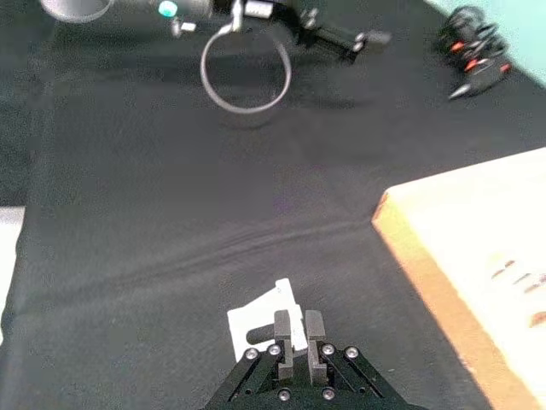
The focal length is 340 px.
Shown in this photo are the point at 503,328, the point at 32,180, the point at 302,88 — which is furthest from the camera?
the point at 302,88

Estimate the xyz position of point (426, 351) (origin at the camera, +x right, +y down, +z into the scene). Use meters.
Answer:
(0.100, 0.094, 0.216)

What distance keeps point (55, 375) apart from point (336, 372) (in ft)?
0.553

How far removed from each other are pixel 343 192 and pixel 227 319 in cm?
14.7

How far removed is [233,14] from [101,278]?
22.2cm

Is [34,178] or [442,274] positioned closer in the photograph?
[442,274]

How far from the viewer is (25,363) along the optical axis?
0.648 feet

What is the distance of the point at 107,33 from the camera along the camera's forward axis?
1.419ft

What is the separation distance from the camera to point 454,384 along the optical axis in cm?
20.5

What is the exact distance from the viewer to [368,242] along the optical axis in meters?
0.265

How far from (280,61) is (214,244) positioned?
0.886 feet

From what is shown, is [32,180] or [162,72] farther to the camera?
[162,72]

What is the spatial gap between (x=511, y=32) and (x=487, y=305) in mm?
542

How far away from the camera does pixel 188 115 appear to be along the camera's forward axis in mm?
345

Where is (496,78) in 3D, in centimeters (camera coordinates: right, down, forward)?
(27.3, -15.6, 40.6)

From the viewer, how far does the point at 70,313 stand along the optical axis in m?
0.216

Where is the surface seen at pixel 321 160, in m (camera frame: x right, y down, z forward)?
(0.046, -0.043, 0.319)

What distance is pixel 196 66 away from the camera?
15.77 inches

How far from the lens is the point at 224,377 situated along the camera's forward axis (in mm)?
199

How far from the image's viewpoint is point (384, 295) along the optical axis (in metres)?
0.238

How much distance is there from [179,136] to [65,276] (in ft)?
0.521

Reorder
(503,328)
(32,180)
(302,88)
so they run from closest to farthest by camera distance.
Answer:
(503,328), (32,180), (302,88)

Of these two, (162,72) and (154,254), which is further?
(162,72)
